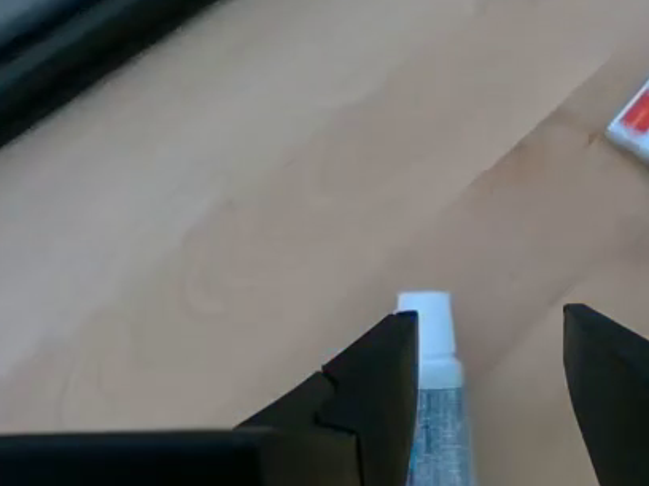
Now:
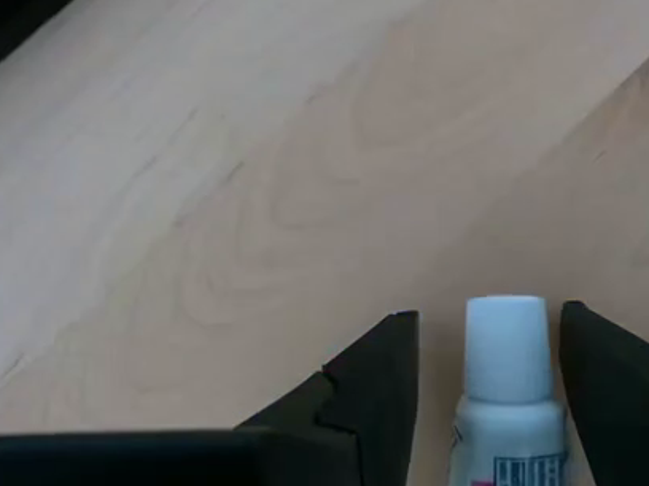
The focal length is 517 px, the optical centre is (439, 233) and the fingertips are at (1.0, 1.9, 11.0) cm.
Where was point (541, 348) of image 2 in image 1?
[449, 323]
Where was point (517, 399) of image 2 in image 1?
[432, 353]
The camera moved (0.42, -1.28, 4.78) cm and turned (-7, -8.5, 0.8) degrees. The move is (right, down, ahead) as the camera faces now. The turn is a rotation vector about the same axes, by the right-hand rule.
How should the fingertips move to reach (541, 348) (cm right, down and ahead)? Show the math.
In image 1: (449, 323)
Lens distortion: small
With the camera's turn undone = (449, 323) rotated by (7, 8.5, -0.8) degrees = (527, 259)
Parallax in y = 259 - 348 = -89 px
Pixels from centre = 259 - 233 = 26 px
Depth = (focal length · move down - pixels from centre · move ahead) / parallax = (517 · (-1.28) - 26 · 4.78) / (-89) = (-661.76 - 124.28) / (-89) = -786.04 / (-89) = 8.8 cm
Right of the camera = (x - centre x) · depth / focal length = (541 - 439) · 8.8 / 517 = 1.7 cm
Down from the camera = (y - centre y) · depth / focal length = (348 - 233) · 8.8 / 517 = 2.0 cm
Offset = (right, down, depth) - fingertips = (1.7, 2.0, 8.8) - (1.0, 1.9, 11.0) = (0.7, 0.1, -2.2) cm
Between the fingers? yes
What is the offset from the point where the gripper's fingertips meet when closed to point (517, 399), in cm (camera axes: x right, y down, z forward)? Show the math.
In image 1: (432, 353)
Lens distortion: small
With the camera's turn undone = (432, 353) rotated by (7, 8.5, -0.8) degrees = (510, 288)
Parallax in y = 288 - 399 = -111 px
Pixels from centre = 288 - 233 = 55 px
Depth = (focal length · move down - pixels from centre · move ahead) / parallax = (517 · (-1.28) - 55 · 4.78) / (-111) = (-661.76 - 262.9) / (-111) = -924.66 / (-111) = 8.3 cm
Right of the camera = (x - centre x) · depth / focal length = (517 - 439) · 8.3 / 517 = 1.3 cm
Down from the camera = (y - centre y) · depth / focal length = (399 - 233) · 8.3 / 517 = 2.7 cm
Offset = (right, down, depth) - fingertips = (1.3, 2.7, 8.3) - (1.0, 1.9, 11.0) = (0.3, 0.8, -2.7) cm
Between the fingers? maybe
